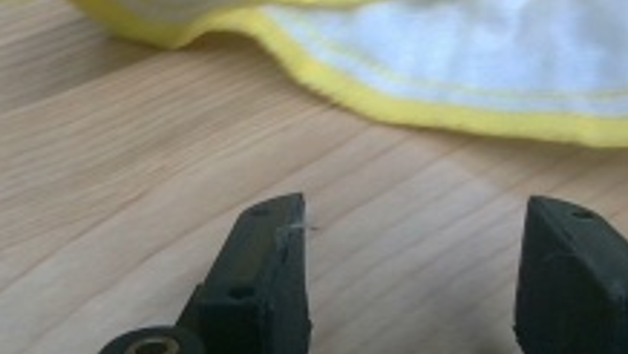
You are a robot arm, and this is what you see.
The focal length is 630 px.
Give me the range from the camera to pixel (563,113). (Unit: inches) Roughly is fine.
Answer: Roughly 5 in
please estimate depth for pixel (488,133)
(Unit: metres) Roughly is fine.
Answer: Roughly 0.13 m
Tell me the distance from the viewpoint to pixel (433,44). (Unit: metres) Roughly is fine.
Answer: Roughly 0.15 m
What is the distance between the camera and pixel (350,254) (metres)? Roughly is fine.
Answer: Roughly 0.12 m
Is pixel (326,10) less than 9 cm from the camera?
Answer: No
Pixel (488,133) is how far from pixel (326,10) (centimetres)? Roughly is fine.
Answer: Roughly 5 cm
